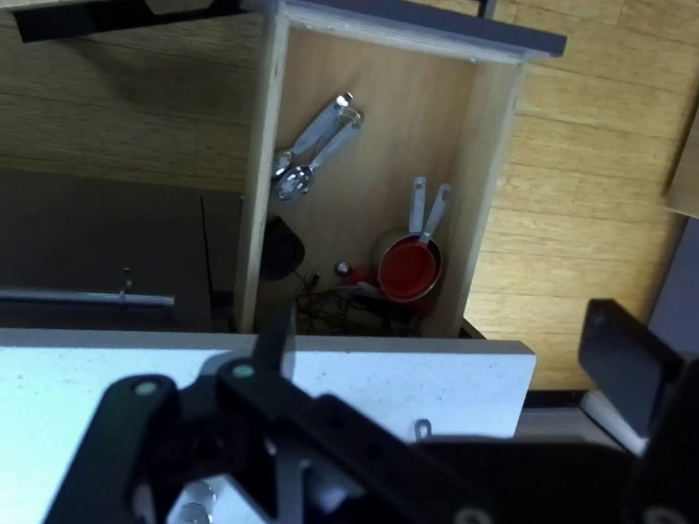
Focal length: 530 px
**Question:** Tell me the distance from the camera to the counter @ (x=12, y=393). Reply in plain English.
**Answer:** Roughly 0.470m.

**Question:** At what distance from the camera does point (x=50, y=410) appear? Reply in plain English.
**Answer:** It's 0.486m away.

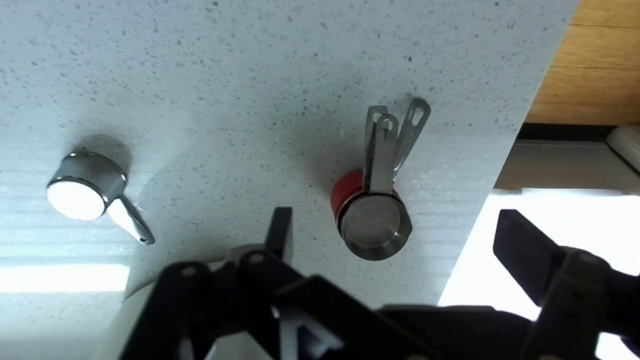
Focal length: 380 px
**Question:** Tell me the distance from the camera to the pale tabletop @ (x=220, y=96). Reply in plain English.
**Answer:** Roughly 0.293m.

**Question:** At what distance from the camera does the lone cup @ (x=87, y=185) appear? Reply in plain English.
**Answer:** It's 0.300m away.

